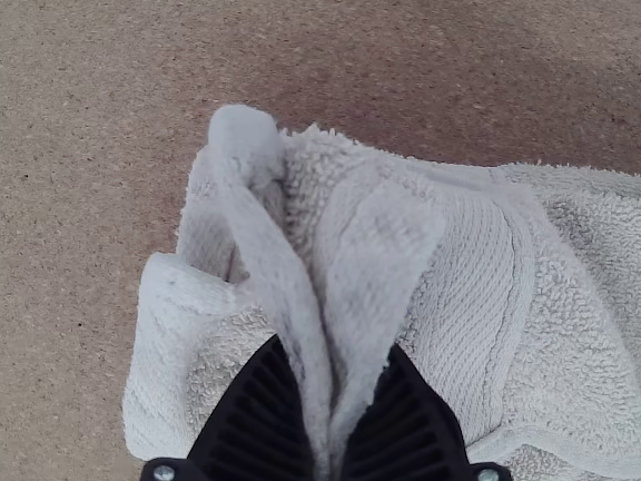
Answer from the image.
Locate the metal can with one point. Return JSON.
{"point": null}

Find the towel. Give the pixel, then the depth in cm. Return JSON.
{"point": [473, 298], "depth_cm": 16.7}

